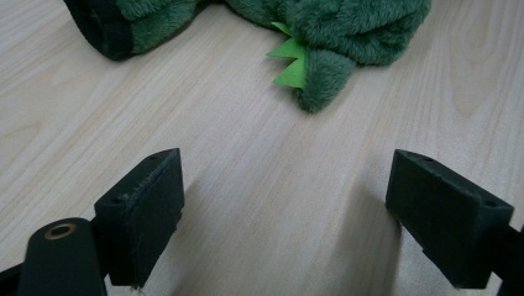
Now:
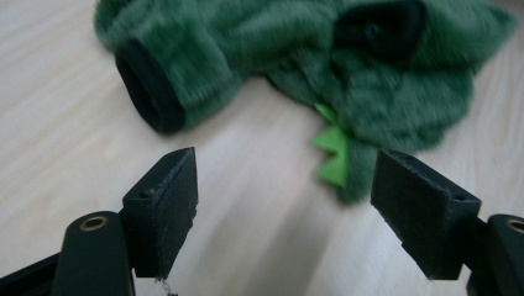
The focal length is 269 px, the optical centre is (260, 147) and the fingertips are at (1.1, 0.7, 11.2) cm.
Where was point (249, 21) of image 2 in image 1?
out of view
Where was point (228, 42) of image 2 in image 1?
out of view
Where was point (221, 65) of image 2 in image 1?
out of view
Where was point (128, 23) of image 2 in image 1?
out of view
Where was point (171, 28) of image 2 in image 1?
out of view
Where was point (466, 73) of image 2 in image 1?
out of view
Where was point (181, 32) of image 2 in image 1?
out of view
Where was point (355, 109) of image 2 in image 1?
[304, 11]
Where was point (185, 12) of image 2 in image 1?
out of view
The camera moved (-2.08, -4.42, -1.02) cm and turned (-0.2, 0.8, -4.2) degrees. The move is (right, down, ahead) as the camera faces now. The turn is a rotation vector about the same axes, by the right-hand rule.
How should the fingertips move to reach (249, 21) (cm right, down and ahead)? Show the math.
Same point in image 1: out of view, so can't triangulate
Estimated depth ≈ 14.0 cm
Right of the camera = (x - centre x) · depth / focal length = (249 - 260) · 14.0 / 269 = -0.6 cm
Down from the camera = (y - centre y) · depth / focal length = (21 - 147) · 14.0 / 269 = -6.6 cm
Offset = (right, down, depth) - fingertips = (-0.6, -6.6, 14.0) - (1.1, 0.7, 11.2) = (-1.7, -7.3, 2.8) cm
Between the fingers? no
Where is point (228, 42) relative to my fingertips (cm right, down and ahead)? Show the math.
Same point in image 1: out of view, so can't triangulate
Estimated depth ≈ 14.0 cm
Right of the camera = (x - centre x) · depth / focal length = (228 - 260) · 14.0 / 269 = -1.7 cm
Down from the camera = (y - centre y) · depth / focal length = (42 - 147) · 14.0 / 269 = -5.5 cm
Offset = (right, down, depth) - fingertips = (-1.7, -5.5, 14.0) - (1.1, 0.7, 11.2) = (-2.8, -6.2, 2.8) cm
Between the fingers? no
